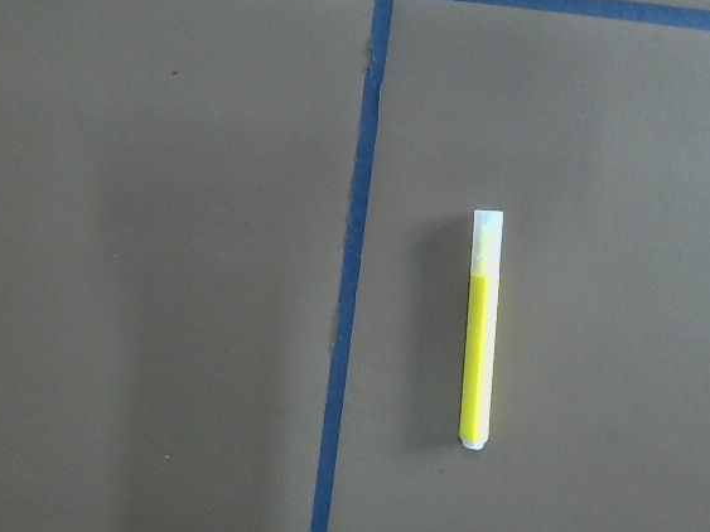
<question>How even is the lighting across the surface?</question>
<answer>The lighting is uneven, with soft darker shadows across parts of the surface.</answer>
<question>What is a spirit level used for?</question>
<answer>A spirit level is used to check whether a surface is perfectly horizontal or vertical.</answer>
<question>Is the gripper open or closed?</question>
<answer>The gripper can't be seen in this photo, so there is no way to tell.</answer>
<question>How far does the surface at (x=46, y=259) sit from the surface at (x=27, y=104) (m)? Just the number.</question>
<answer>0.086</answer>
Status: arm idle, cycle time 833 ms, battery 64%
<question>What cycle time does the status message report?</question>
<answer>833 ms</answer>
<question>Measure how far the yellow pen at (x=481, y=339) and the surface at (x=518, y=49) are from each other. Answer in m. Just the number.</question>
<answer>0.159</answer>
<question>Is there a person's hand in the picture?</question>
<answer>No, no hand is visible.</answer>
